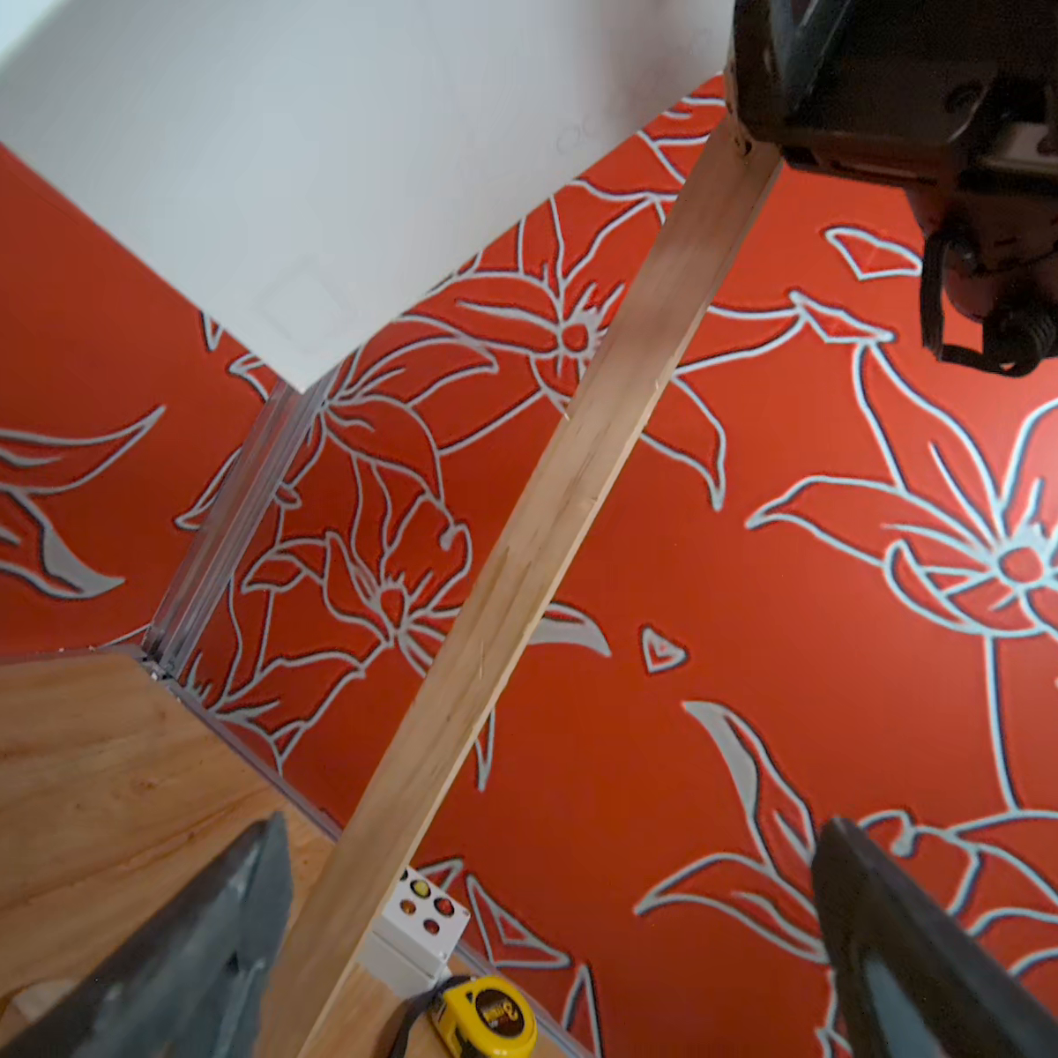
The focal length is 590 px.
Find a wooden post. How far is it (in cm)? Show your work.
Position in the image: (718, 204)
Edges: (478, 578), (541, 612)
Size in the image = sqrt((541 - 478)^2 + (612 - 578)^2) = 72 px
Actual size ≈ 2.7 cm
Distance = focal length * actual size / size in the image = 590 * 2.7 / 72 = 22.1 cm
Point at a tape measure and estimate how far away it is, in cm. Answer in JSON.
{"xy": [477, 1008], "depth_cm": 37.7}
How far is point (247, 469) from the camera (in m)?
0.611
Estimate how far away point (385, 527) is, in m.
0.598
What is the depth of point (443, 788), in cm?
22.5
